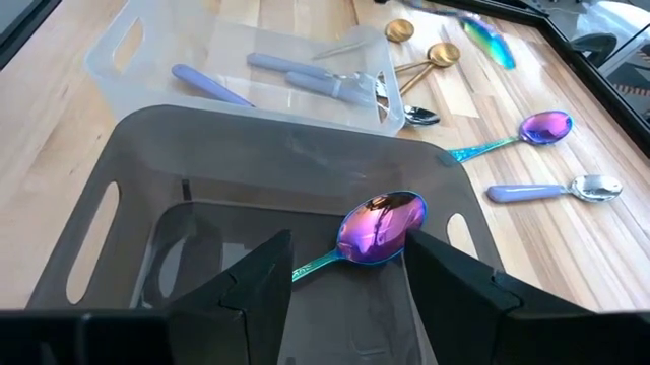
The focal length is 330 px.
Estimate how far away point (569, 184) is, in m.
0.360
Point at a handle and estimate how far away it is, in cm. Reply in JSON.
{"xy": [502, 193], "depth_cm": 31.1}
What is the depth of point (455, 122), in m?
0.375
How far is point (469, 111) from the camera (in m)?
0.398
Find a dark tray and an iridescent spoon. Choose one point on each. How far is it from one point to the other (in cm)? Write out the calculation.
Dark tray: pixel (226, 177), depth ~ 21.9 cm
Iridescent spoon: pixel (376, 224), depth ~ 20.7 cm
Offset in the image plane ~ 10.2 cm
Depth offset = 21.9 - 20.7 = 1.2 cm
Straight-line distance = sqrt(offset in the image plane**2 + depth offset**2) = sqrt(10.2**2 + 1.2**2) = 10.3 cm
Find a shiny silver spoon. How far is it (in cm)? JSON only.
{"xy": [594, 188], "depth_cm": 34.2}
